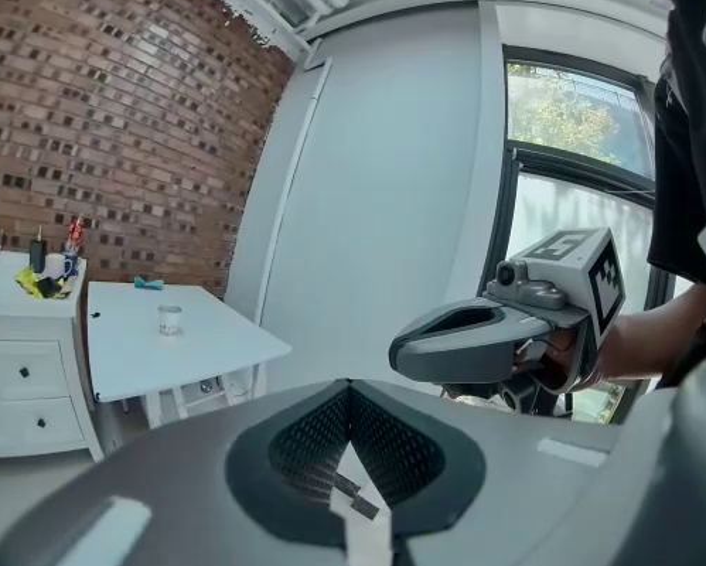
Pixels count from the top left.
Need the farther of point (340, 436) and point (330, 372) from the camera. Tell me briefly. -> The more distant is point (330, 372).
Estimate depth: point (279, 153). Answer in cm. Tell me briefly. -> That's 115.6 cm.
How far does point (330, 372) sit from point (340, 436) in cm? Tell me briefly. -> The distance is about 89.7 cm.
